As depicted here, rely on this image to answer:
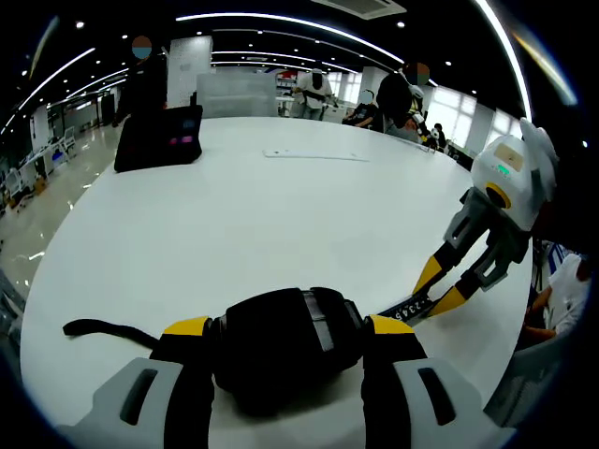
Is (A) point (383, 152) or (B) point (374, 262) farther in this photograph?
(A) point (383, 152)

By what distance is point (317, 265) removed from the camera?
21.6 cm

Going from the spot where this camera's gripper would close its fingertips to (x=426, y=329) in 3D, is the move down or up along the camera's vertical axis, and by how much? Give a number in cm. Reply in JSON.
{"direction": "down", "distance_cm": 5.1}

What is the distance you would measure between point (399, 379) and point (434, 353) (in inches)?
6.30

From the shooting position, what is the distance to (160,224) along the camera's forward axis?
220mm

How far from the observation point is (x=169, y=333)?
72mm

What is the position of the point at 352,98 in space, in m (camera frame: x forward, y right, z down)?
(5.372, 1.890, -4.279)

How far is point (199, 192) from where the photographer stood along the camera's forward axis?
29.1 centimetres

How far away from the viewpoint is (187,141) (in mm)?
363

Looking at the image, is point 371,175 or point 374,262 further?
point 371,175

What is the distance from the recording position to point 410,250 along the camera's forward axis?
0.255 metres

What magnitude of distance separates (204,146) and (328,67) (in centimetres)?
701.9

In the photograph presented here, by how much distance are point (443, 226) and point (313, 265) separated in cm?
30.7

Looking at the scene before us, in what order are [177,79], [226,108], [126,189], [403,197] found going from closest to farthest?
1. [126,189]
2. [403,197]
3. [226,108]
4. [177,79]

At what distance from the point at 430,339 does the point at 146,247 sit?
0.336 meters

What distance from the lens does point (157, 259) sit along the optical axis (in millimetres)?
179

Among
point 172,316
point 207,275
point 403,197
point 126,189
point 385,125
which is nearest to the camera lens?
point 172,316

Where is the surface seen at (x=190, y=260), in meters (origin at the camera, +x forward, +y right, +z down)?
(0.188, -0.111, 0.035)

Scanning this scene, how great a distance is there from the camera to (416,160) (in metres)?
0.728

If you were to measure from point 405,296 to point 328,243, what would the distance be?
0.117 meters

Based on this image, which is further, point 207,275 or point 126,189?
point 126,189

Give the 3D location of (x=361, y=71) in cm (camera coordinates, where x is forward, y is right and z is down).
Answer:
(487.3, 224.2, -527.8)

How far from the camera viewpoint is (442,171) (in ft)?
2.361

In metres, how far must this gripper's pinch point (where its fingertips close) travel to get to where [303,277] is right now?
0.084

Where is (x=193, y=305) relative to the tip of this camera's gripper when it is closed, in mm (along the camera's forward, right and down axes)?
(35, -94, 11)

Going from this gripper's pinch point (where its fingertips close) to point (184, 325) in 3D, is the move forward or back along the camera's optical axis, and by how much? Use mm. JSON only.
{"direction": "back", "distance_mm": 35}

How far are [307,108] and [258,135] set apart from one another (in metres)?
2.082
